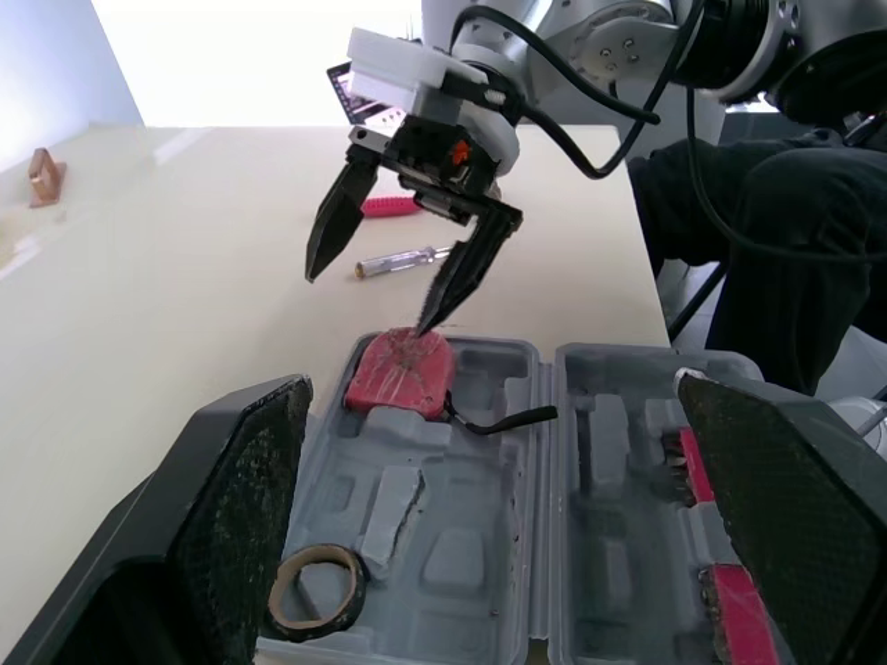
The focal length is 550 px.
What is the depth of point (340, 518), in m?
0.260
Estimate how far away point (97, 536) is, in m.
0.059
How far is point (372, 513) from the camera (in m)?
0.260
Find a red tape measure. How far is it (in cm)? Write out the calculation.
Pixel: (402, 374)
Edges: (359, 366), (452, 377)
Size in pixels = √((452 - 359)² + (377 - 366)²) = 94 px
Physical size ≈ 5.7 cm
Depth = focal length · physical size / size in pixels = 550 · 5.7 / 94 = 33.4 cm
